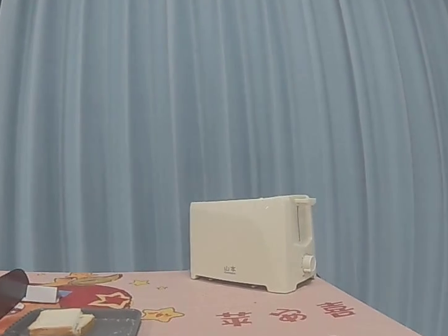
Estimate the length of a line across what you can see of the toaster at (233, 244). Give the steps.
True size ≈ 23.8 cm
Endpoints: (190, 245), (314, 243)
Apparent size = sqrt((314 - 190)^2 + (245 - 243)^2) = 124 px
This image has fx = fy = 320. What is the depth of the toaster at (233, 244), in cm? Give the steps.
Depth = focal length * true size / apparent size = 320 * 23.8 / 124 = 61.4 cm
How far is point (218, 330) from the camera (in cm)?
37.6
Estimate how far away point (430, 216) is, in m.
1.201
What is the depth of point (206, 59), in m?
1.264
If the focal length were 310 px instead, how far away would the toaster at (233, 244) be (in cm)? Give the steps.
Depth = focal length * true size / apparent size = 310 * 23.8 / 124 = 59.5 cm
